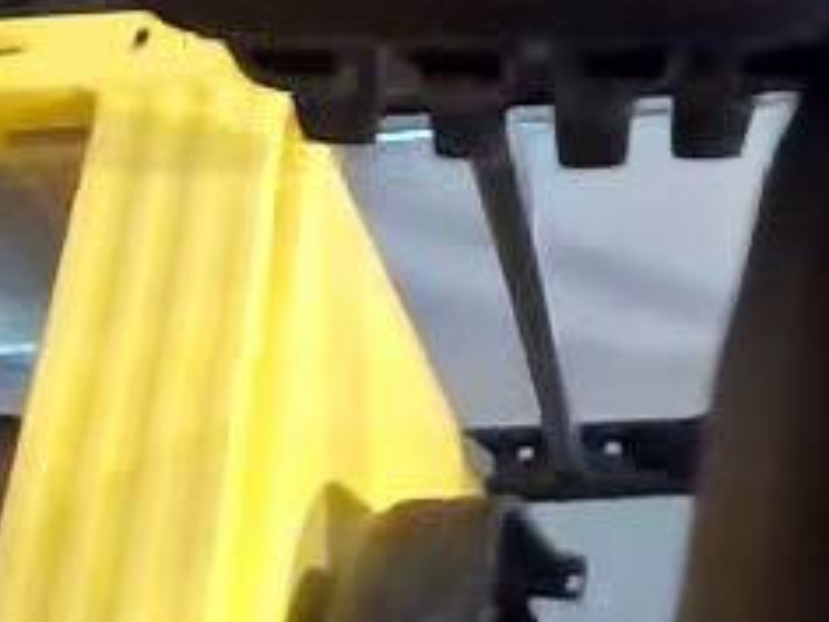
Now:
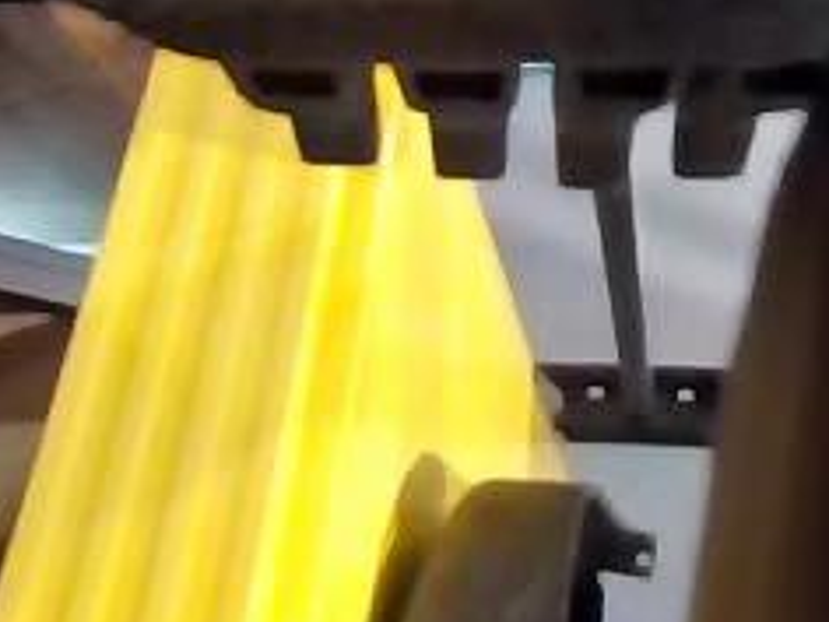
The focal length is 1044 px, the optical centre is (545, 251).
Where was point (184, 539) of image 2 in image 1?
out of view
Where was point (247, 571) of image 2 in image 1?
out of view
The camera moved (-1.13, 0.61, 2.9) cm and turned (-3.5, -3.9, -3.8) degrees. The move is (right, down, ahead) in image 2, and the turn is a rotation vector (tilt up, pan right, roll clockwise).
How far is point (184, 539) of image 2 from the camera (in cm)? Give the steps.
Match in image 1: out of view, so can't triangulate
Depth ≈ 18.4 cm
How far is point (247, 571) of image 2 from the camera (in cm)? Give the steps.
Match in image 1: out of view, so can't triangulate
Depth ≈ 18.1 cm
